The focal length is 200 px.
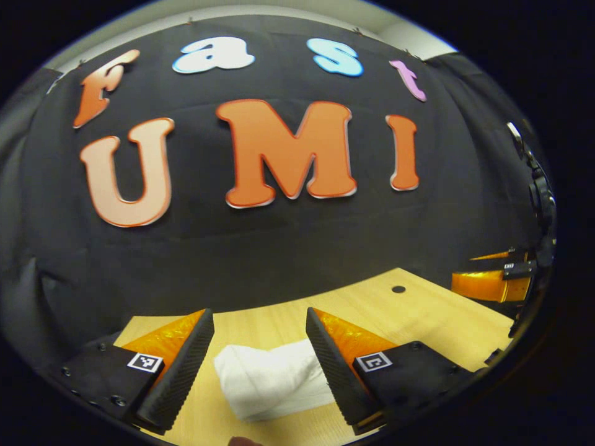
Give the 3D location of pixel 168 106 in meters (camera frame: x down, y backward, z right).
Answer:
(-0.298, -0.292, -0.261)

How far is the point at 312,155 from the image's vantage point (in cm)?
40.6

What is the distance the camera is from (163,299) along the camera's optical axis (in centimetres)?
40.3

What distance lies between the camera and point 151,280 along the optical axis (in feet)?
1.247

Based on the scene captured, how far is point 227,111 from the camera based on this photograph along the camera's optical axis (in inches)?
12.57

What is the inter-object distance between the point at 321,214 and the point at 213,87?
425mm

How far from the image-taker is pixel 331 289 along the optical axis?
575 millimetres

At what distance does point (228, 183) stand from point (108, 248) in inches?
14.40

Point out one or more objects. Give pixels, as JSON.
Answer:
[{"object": "pale wooden worktop", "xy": [421, 310]}, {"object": "soft white cloth trousers", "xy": [271, 381]}]

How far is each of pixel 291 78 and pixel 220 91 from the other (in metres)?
0.162

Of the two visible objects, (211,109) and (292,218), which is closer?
(211,109)

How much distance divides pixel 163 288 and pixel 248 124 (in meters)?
0.491

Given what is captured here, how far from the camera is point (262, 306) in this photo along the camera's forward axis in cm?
51.3

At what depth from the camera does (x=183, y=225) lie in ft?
1.254

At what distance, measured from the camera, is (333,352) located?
8.1 cm

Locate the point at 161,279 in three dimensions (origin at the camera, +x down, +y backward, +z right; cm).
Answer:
(16.3, -38.9, -33.2)
